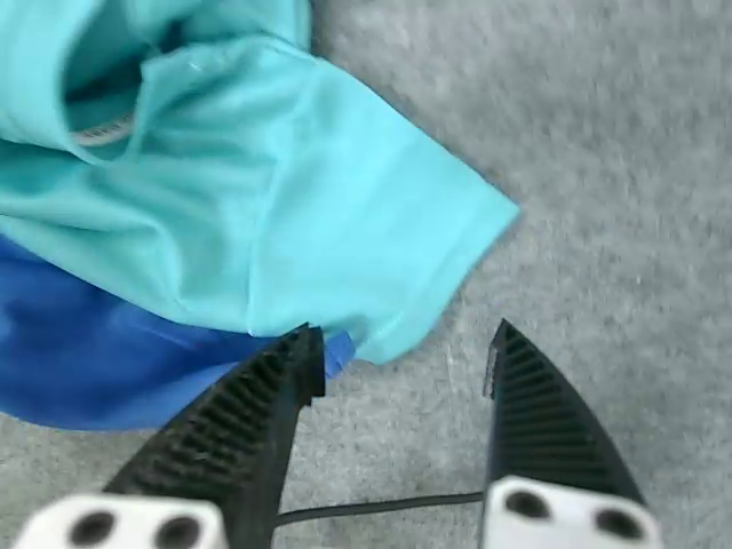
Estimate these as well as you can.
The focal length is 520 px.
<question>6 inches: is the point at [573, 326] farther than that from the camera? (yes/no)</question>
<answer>Yes.</answer>
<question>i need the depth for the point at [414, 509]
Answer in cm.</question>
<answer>The camera is 24.1 centimeters from the point at [414, 509].</answer>
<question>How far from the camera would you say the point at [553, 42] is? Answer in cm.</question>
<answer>It's 20.6 centimeters away.</answer>
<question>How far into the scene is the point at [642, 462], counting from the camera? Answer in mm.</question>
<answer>The depth is 231 millimeters.</answer>
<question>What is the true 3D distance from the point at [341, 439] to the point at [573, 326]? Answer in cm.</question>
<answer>Straight line: 11.4 centimeters.</answer>
